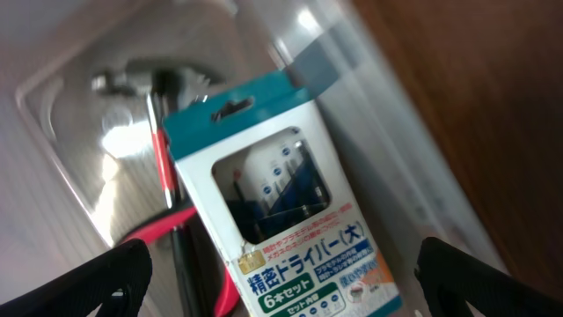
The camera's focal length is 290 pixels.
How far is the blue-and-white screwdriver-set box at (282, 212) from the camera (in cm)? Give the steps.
Physical size ~ 7.3 cm
Edge pixels: (214, 243), (348, 183)
Apparent size = sqrt((348 - 214)**2 + (243 - 183)**2) = 147 px
Distance = focal length * physical size / apparent size = 290 * 7.3 / 147 = 14.4 cm
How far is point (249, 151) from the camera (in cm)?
14.2
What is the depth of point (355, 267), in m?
0.15
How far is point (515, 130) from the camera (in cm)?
16.7
